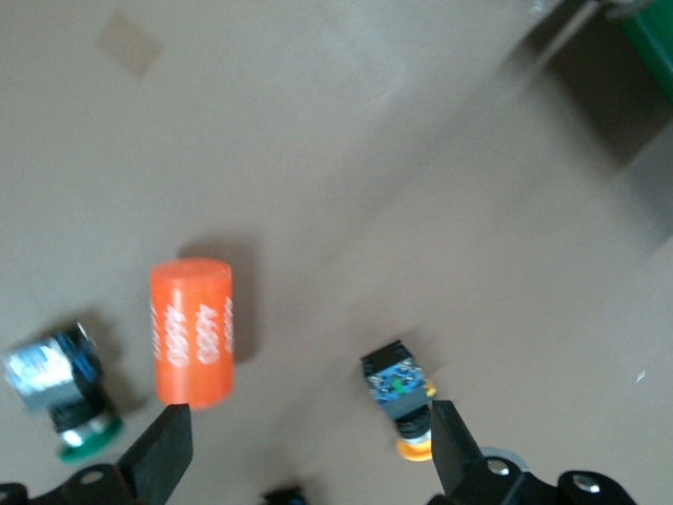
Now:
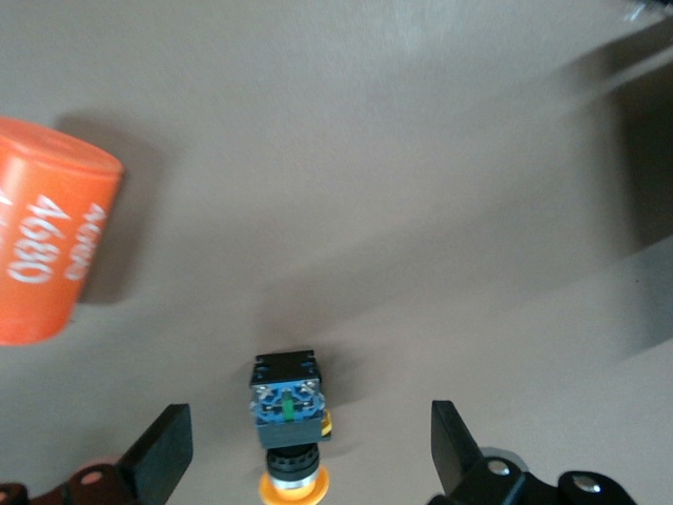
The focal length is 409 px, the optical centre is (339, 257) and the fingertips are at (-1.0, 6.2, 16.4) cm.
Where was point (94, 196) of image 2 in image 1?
[223, 292]
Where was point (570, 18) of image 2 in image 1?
[490, 32]
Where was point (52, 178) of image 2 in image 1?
[200, 292]
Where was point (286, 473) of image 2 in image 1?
[414, 432]
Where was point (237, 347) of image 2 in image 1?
[346, 356]
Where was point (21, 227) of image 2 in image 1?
[196, 328]
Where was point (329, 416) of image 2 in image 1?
[429, 382]
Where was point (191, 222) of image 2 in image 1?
[283, 282]
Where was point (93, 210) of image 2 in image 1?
[226, 301]
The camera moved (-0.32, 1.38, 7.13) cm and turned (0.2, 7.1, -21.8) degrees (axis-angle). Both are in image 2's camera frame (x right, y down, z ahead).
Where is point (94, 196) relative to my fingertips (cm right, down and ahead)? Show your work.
In image 1: (223, 292)
Lens distortion: small
With the camera's turn undone = (223, 292) rotated by (-0.2, -7.1, 21.8) degrees = (162, 238)
Parallax in x = 162 − 94 = 68 px
Pixels from centre = 162 − 339 = -177 px
Depth = (focal length × move right − pixels from centre × move ahead) ÷ parallax = (409 × (-0.32) − (-177) × 7.13) ÷ 68 = (-130.88 − (-1262.01)) ÷ 68 = 1131.13 ÷ 68 = 16.6 cm
Right of the camera ≈ -10.1 cm
Down from the camera ≈ -2.5 cm
Offset = (right, down, depth) − fingertips = (-10.1, -2.5, 16.6) − (-1.0, 6.2, 16.4) = (-9.1, -8.7, 0.2) cm
Between the fingers? no
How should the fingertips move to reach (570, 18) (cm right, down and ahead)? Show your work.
In image 1: (490, 32)
Lens distortion: small
With the camera's turn undone = (490, 32) rotated by (-0.2, -7.1, 21.8) degrees = (503, 104)
Parallax in y = 104 − 18 = 86 px
Pixels from centre = 104 − 257 = -153 px
Depth = (focal length × move down − pixels from centre × move ahead) ÷ parallax = (409 × 1.38 − (-153) × 7.13) ÷ 86 = (564.42 − (-1090.89)) ÷ 86 = 1655.31 ÷ 86 = 19.2 cm
Right of the camera ≈ 11.0 cm
Down from the camera ≈ -11.3 cm
Offset = (right, down, depth) − fingertips = (11.0, -11.3, 19.2) − (-1.0, 6.2, 16.4) = (12.0, -17.5, 2.8) cm
Between the fingers? no
